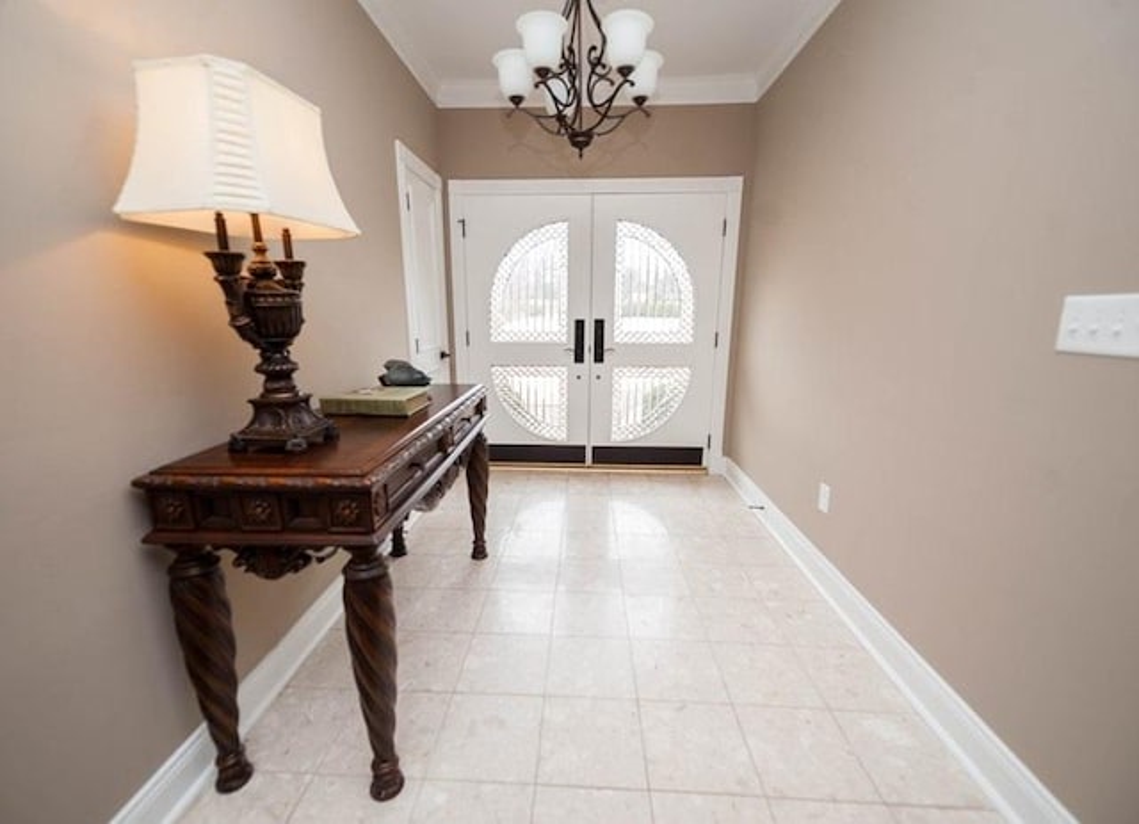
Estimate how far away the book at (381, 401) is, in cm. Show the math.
Edges: (318, 400), (430, 400)
Physical size ≈ 35.7 cm
Size in pixels = 430 − 318 = 112 px
Focal length ≈ 460 px
Distance from the camera = focal length × physical size / size in pixels = 460 × 35.7 / 112 = 146.6 cm
